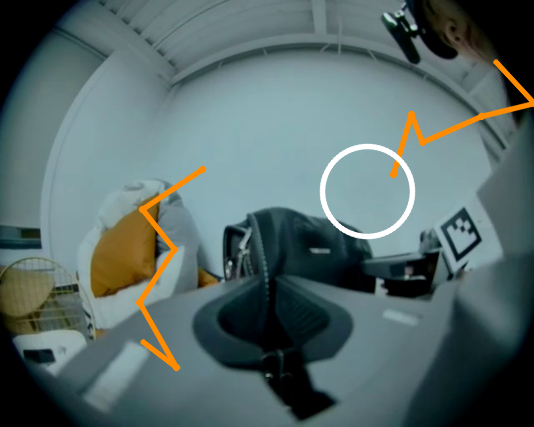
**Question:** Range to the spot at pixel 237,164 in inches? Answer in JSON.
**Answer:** {"result_in": 27.8}

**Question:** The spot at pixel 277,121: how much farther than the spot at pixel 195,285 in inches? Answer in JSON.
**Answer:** {"result_in": 8.9}

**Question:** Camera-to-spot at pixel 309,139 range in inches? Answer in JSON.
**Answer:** {"result_in": 24.2}

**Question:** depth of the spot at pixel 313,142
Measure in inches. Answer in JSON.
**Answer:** {"result_in": 24.0}

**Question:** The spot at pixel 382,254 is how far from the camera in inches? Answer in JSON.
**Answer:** {"result_in": 18.7}

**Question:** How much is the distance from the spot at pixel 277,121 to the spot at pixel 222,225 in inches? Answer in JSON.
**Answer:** {"result_in": 28.1}

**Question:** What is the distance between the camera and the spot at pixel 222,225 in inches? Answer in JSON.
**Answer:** {"result_in": 27.2}

